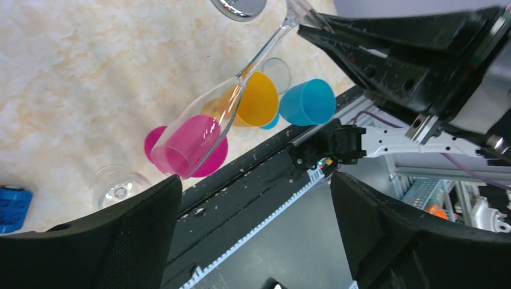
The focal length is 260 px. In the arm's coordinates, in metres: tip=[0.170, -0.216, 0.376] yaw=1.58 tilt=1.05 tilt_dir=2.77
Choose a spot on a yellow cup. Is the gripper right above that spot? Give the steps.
Yellow cup: at (258, 109)
Where the gripper would land: (144, 166)
Gap right in the picture ~ 0.141 m
Gap up in the picture ~ 0.092 m
Picture right, in the arm's axes = (cos(yaw), sin(yaw)) = (cos(1.58), sin(1.58)) = (-0.009, 1.000)
Picture up, in the arm's axes = (-sin(yaw), cos(yaw)) = (-1.000, -0.009)
Move = gap right * picture right + gap up * picture up = 0.141 * (-0.009, 1.000) + 0.092 * (-1.000, -0.009) = (-0.093, 0.140) m
New position = tip + move = (0.170, -0.216) + (-0.093, 0.140) = (0.077, -0.076) m
Length of the move = sqrt((-0.093)**2 + 0.140**2) = 0.168 m
Lined up (within 0.02 m)? 0.168 >= 0.02, so no
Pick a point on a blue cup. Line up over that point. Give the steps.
Blue cup: at (302, 111)
Where the gripper would land: (144, 166)
Gap right in the picture ~ 0.215 m
Gap up in the picture ~ 0.094 m
Picture right, in the arm's axes = (cos(yaw), sin(yaw)) = (cos(1.58), sin(1.58)) = (-0.009, 1.000)
Picture up, in the arm's axes = (-sin(yaw), cos(yaw)) = (-1.000, -0.009)
Move = gap right * picture right + gap up * picture up = 0.215 * (-0.009, 1.000) + 0.094 * (-1.000, -0.009) = (-0.096, 0.214) m
New position = tip + move = (0.170, -0.216) + (-0.096, 0.214) = (0.074, -0.002) m
Length of the move = sqrt((-0.096)**2 + 0.214**2) = 0.235 m
Lined up before the move (within 0.02 m)? 0.235 >= 0.02, so no
